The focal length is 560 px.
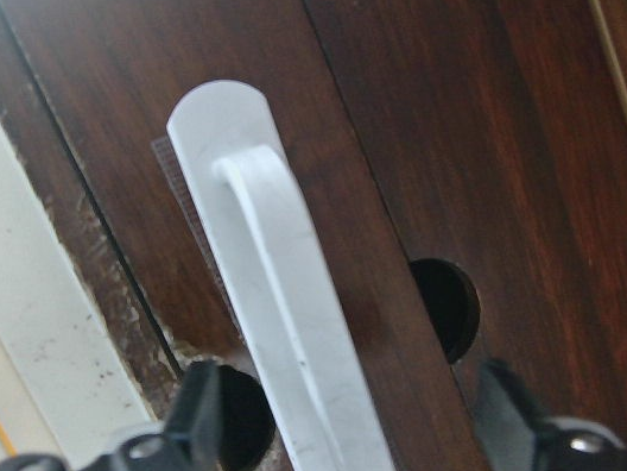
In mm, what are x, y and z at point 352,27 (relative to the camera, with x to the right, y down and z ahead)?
(12, -64, 172)

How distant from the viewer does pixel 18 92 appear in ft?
0.494

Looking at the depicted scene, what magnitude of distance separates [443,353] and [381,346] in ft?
0.073

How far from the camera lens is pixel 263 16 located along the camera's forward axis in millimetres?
164

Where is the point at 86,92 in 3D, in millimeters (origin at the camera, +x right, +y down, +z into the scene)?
(-63, -40, 153)

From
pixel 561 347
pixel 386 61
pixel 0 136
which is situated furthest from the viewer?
pixel 561 347

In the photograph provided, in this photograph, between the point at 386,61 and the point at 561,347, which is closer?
the point at 386,61

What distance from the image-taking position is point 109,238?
159 mm

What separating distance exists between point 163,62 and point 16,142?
46mm

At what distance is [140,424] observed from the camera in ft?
0.557

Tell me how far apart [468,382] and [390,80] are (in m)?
0.105

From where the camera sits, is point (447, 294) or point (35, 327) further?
point (447, 294)

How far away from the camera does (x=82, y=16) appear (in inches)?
5.98

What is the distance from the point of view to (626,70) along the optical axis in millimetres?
197

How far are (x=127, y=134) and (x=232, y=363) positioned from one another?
0.242ft

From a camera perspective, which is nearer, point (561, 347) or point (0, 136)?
point (0, 136)

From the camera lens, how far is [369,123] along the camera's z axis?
17.6 cm

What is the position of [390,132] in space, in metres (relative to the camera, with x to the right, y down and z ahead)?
(0.024, -0.033, 0.178)

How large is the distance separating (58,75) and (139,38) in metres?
0.024

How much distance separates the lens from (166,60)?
158mm

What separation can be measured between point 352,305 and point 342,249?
0.018 m

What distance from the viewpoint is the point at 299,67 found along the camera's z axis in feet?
0.551

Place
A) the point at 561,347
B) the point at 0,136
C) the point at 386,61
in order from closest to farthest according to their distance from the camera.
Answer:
the point at 0,136, the point at 386,61, the point at 561,347
